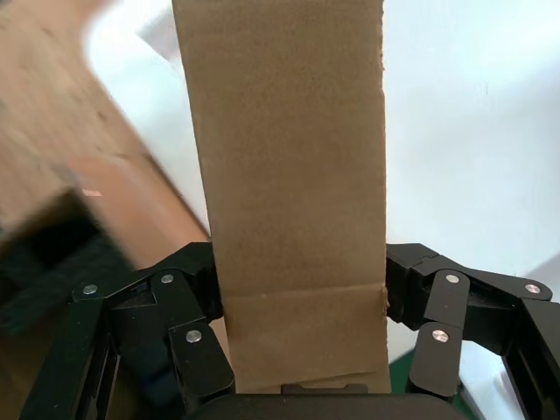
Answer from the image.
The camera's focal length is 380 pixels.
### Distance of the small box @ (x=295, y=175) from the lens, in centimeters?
Around 11.4 cm

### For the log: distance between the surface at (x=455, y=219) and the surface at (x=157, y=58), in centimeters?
Around 44.0 cm

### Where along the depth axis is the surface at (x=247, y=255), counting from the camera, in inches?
Around 4.7 in

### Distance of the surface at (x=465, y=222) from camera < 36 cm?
No

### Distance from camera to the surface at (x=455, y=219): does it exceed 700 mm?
No

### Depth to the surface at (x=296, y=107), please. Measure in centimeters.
Around 10.8 cm

